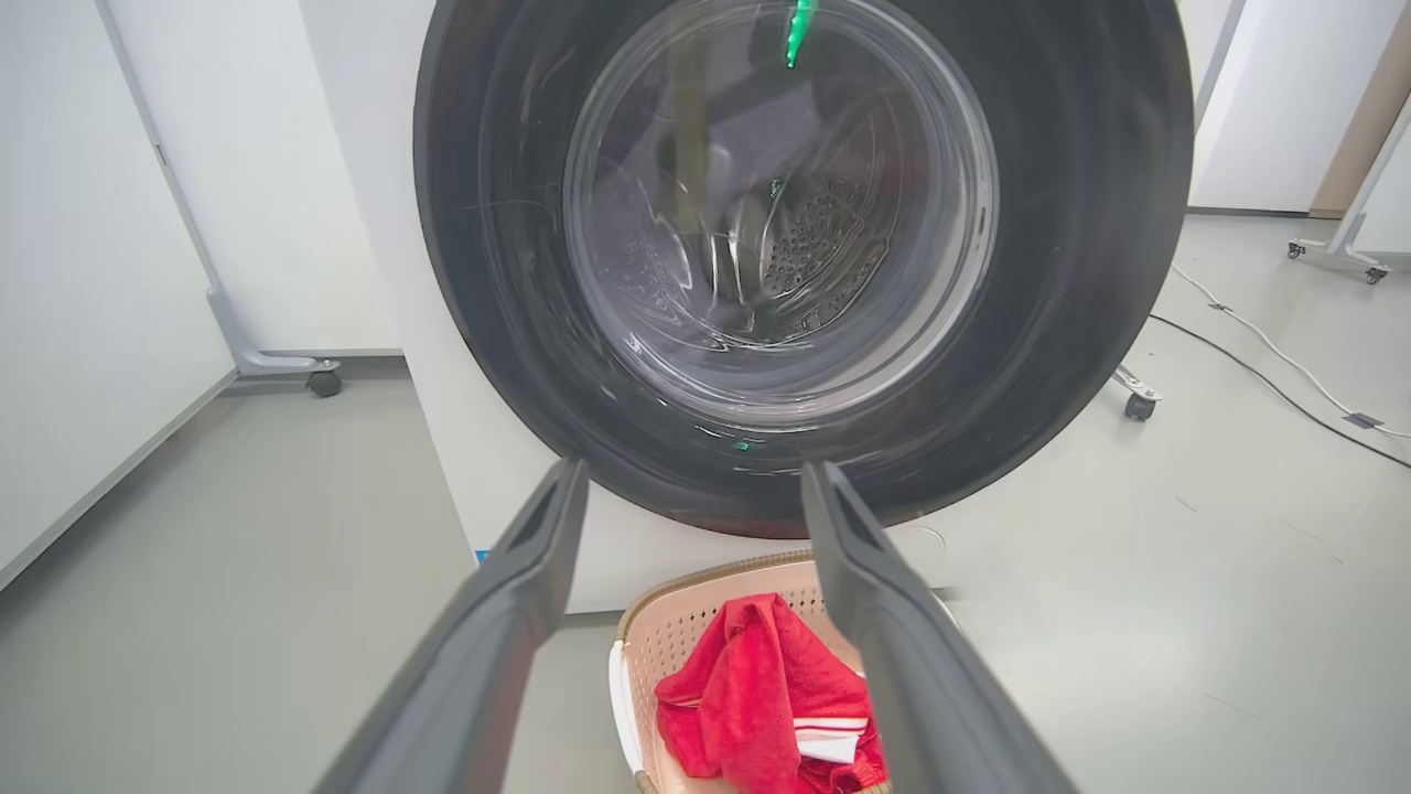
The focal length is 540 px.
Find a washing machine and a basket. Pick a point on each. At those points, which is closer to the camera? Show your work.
Washing machine: at (776, 227), depth ≈ 44.4 cm
Basket: at (664, 624), depth ≈ 51.2 cm
Comparison: 44.4 < 51.2
Closer to the camera: washing machine
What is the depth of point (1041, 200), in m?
0.359
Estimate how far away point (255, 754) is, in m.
0.506
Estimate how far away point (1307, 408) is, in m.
1.078
